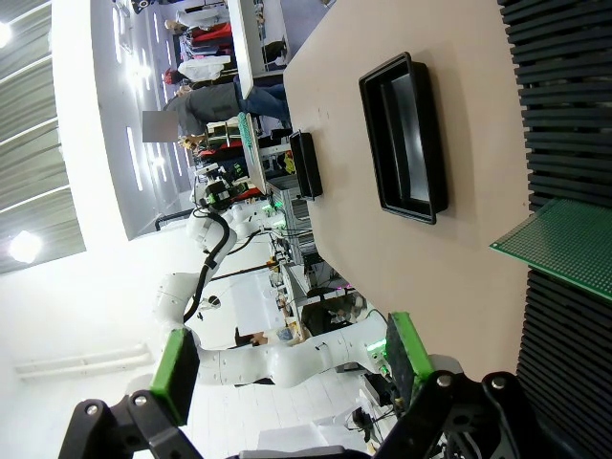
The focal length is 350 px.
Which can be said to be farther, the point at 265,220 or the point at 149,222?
the point at 149,222

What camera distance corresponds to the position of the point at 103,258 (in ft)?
12.850

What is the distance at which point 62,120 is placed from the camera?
326.7 cm

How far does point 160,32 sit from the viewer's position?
18.538ft

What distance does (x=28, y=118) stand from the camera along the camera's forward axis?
3.100 meters

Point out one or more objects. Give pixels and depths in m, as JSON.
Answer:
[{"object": "black slotted rack", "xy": [564, 106], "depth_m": 0.173}]

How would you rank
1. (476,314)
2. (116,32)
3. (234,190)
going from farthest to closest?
(116,32)
(234,190)
(476,314)

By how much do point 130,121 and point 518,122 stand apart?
537.1cm

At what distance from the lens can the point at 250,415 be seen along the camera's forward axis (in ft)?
10.318

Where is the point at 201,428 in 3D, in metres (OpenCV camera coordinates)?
(-1.065, 1.918, 2.973)

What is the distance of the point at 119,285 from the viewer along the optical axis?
4.053m

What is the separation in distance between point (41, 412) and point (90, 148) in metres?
3.445

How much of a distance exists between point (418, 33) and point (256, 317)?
2.529 m

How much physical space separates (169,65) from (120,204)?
4.154 m

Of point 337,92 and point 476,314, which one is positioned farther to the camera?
point 337,92

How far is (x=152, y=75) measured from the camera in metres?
5.609

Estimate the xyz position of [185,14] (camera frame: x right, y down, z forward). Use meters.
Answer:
(-1.727, -3.137, 3.983)

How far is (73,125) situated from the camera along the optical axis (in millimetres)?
3339
